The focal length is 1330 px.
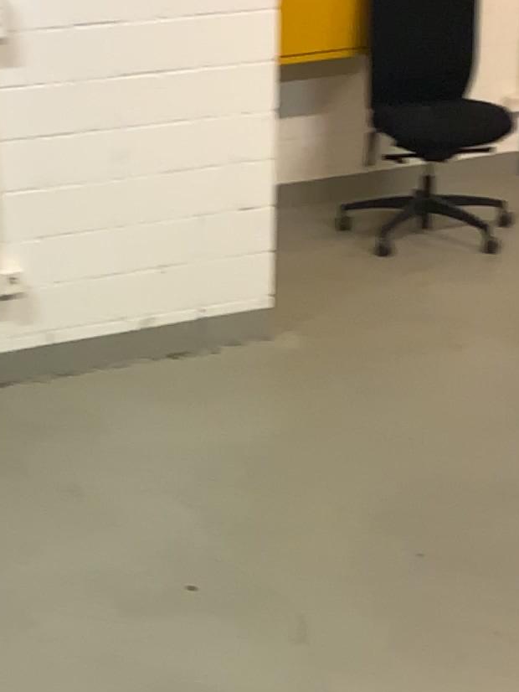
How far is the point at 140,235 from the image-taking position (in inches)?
163

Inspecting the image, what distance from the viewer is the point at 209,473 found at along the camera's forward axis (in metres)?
3.47

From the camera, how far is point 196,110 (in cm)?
408

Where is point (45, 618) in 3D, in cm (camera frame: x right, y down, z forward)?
(-46, 59, 281)

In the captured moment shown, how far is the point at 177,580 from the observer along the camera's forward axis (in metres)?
2.96

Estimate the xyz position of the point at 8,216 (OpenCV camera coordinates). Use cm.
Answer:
(-74, -38, 391)

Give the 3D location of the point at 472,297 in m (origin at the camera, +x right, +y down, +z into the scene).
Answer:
(0.75, -0.17, 4.86)

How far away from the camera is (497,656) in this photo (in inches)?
106

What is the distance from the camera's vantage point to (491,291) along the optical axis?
493 cm

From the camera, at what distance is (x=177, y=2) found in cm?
394

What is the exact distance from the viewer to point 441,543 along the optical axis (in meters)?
3.14

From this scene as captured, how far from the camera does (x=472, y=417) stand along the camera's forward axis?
12.6 feet
